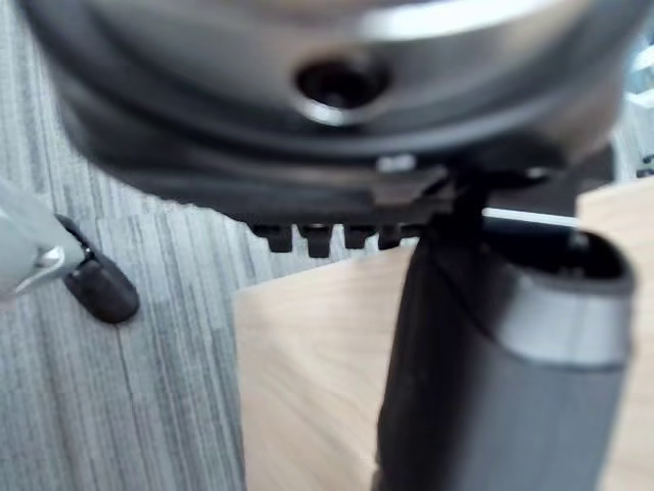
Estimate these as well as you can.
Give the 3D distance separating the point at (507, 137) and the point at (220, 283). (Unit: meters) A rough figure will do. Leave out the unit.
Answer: 0.56
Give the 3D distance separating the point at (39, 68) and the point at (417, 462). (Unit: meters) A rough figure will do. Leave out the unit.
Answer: 0.72
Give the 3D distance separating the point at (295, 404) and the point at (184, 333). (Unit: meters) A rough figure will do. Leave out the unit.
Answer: 0.28
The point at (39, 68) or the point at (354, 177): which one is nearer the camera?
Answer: point at (354, 177)
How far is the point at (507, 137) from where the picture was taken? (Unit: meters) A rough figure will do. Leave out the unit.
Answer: 0.05
